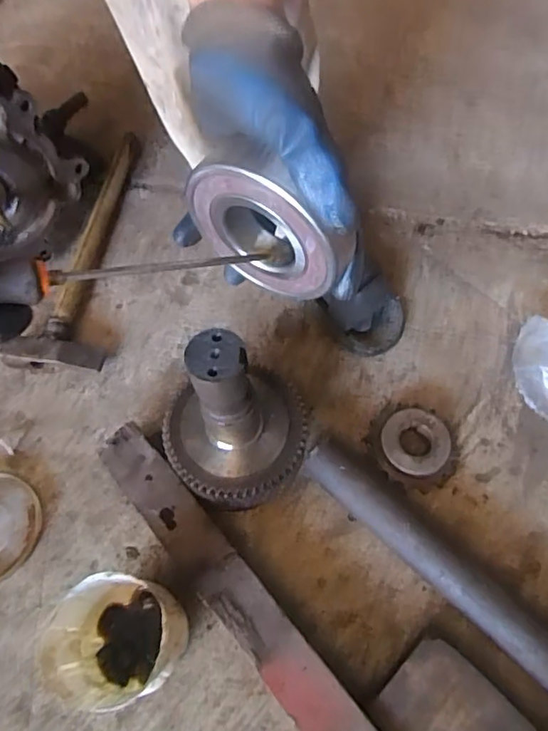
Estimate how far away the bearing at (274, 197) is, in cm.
32.9
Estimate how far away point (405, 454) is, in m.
0.567
